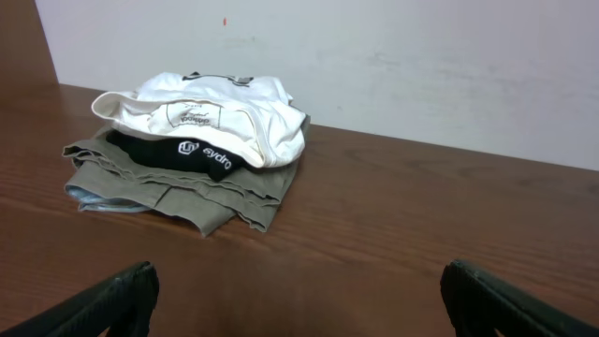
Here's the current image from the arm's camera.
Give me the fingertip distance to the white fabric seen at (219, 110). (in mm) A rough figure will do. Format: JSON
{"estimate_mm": 298}
